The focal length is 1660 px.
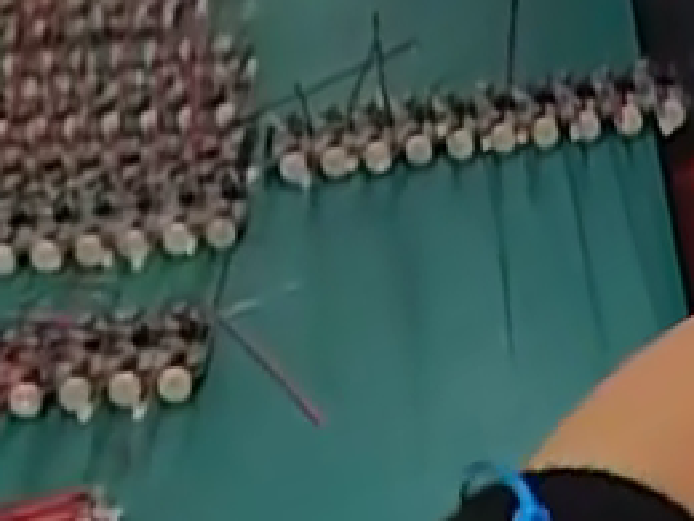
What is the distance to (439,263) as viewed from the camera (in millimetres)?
564

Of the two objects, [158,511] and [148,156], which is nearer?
[158,511]

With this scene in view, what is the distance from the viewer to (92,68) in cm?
76.9

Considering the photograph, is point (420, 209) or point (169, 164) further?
point (169, 164)

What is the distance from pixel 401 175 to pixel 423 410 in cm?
13.4

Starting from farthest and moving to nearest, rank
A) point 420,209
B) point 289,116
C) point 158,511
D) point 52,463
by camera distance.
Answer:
point 289,116
point 420,209
point 52,463
point 158,511

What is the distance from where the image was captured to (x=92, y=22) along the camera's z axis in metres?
0.799

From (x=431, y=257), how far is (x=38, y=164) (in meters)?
0.197

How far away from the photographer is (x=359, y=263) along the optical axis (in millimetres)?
569

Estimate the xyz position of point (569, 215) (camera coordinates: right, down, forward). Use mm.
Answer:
(78, -16, 583)

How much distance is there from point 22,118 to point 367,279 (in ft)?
0.757

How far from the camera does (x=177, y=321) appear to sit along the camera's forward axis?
0.548 metres

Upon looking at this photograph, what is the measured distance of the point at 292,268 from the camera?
1.863 feet

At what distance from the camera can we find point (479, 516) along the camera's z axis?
10.34 inches

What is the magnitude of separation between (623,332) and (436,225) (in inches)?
3.12

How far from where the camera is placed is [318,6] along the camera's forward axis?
0.754m

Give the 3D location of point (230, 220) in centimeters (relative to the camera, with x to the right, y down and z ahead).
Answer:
(-4.2, -1.4, 61.4)

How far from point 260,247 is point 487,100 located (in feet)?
0.406

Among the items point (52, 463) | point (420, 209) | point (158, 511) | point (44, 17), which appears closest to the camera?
point (158, 511)

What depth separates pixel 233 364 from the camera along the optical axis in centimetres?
52.1

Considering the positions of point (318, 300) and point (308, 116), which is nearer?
point (318, 300)

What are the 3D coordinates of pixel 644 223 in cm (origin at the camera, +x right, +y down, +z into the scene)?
(10.5, -1.3, 58.1)

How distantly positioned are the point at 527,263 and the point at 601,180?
58 mm
